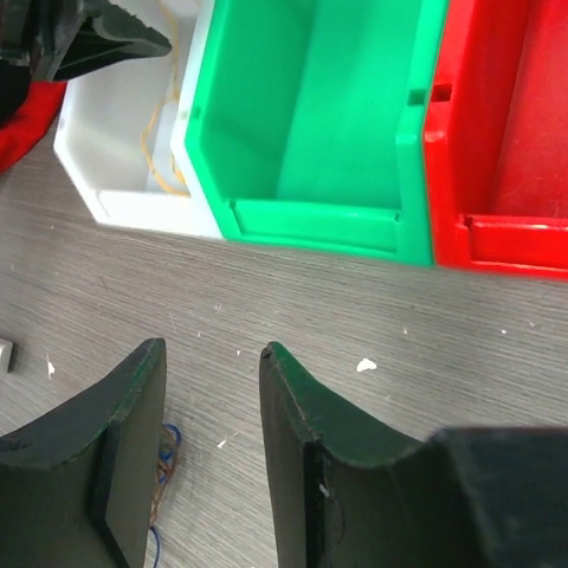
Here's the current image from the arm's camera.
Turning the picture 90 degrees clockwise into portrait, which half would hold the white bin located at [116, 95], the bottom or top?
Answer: top
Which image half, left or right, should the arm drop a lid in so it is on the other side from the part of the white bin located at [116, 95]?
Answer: right
